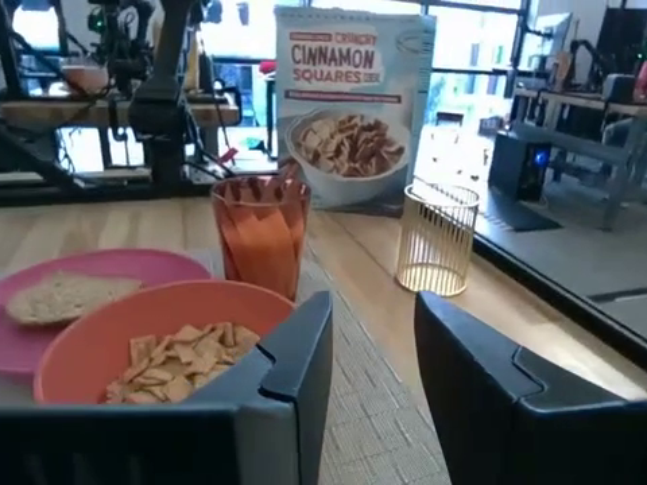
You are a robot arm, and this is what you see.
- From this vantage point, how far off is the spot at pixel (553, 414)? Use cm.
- Around 5.3 cm.
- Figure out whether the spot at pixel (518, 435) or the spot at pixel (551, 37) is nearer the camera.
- The spot at pixel (518, 435), it seems.
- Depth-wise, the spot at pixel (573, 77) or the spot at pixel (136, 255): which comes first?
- The closer one is the spot at pixel (136, 255).
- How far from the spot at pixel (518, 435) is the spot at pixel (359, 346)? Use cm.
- I'd say 29.3 cm.
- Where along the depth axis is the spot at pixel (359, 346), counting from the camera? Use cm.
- It's about 34.7 cm away.
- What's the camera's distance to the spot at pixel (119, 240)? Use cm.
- It's 55.0 cm away.
